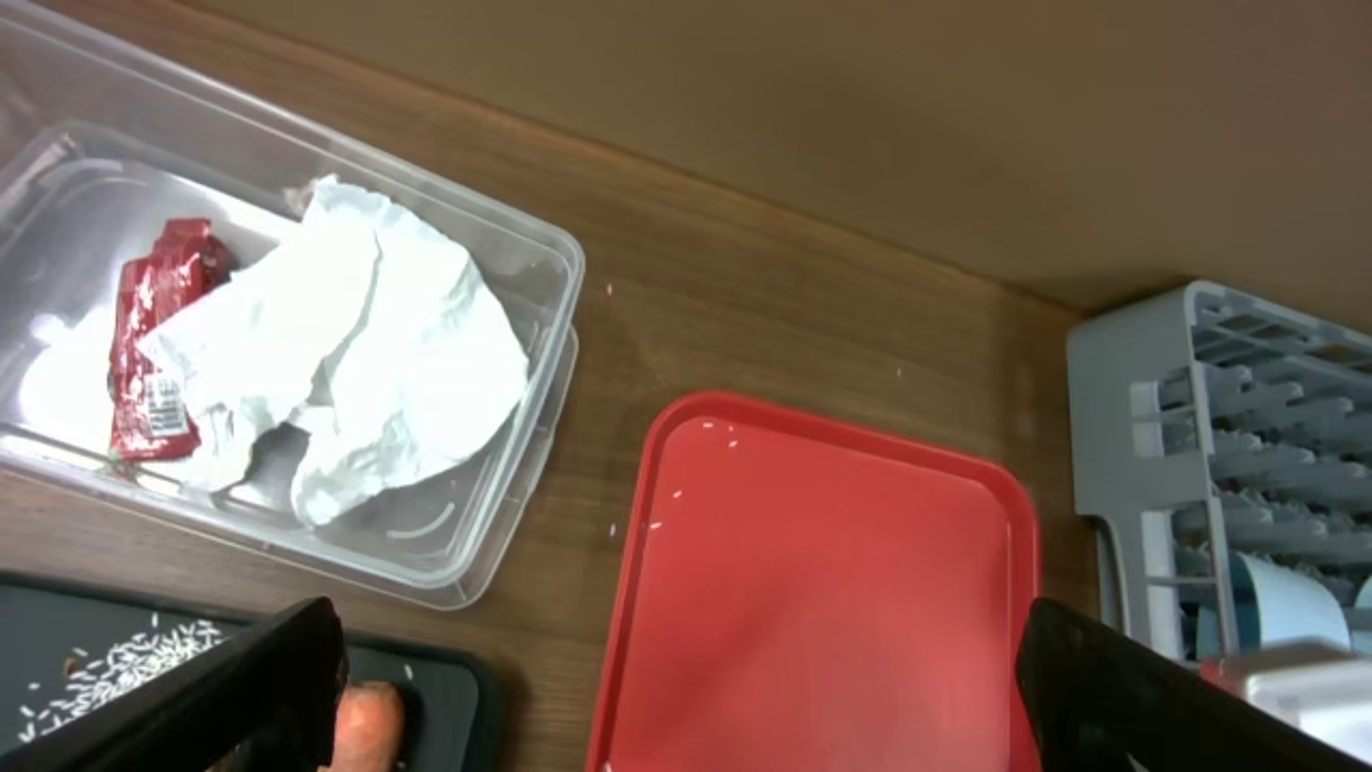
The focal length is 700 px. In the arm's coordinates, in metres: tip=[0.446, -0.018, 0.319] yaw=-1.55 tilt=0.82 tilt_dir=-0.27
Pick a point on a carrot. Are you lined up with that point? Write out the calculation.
Carrot: pixel (369, 728)
Going straight down, the gripper lands at: (512, 620)
Gap right in the picture: about -0.065 m
Gap up in the picture: about -0.050 m
Picture right, in the arm's axes = (cos(yaw), sin(yaw)) = (cos(-1.55), sin(-1.55)) = (0.021, -1.000)
Picture up, in the arm's axes = (-sin(yaw), cos(yaw)) = (1.000, 0.021)
Move = gap right * picture right + gap up * picture up = -0.065 * (0.021, -1.000) + (-0.050) * (1.000, 0.021) = (-0.051, 0.064) m
New position = tip + move = (0.446, -0.018) + (-0.051, 0.064) = (0.395, 0.046) m
Distance to move = sqrt((-0.051)^2 + 0.064^2) = 0.082 m
Lined up (within 0.02 m)? 0.082 >= 0.02, so no
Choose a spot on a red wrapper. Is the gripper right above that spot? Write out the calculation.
Red wrapper: pixel (168, 277)
Going straight down, the gripper lands at: (512, 620)
Gap right in the picture: about -0.194 m
Gap up in the picture: about 0.168 m
Picture right, in the arm's axes = (cos(yaw), sin(yaw)) = (cos(-1.55), sin(-1.55)) = (0.021, -1.000)
Picture up, in the arm's axes = (-sin(yaw), cos(yaw)) = (1.000, 0.021)
Move = gap right * picture right + gap up * picture up = -0.194 * (0.021, -1.000) + 0.168 * (1.000, 0.021) = (0.164, 0.198) m
New position = tip + move = (0.446, -0.018) + (0.164, 0.198) = (0.610, 0.180) m
Distance to move = sqrt(0.164^2 + 0.198^2) = 0.257 m
Lined up (within 0.02 m)? 0.257 >= 0.02, so no
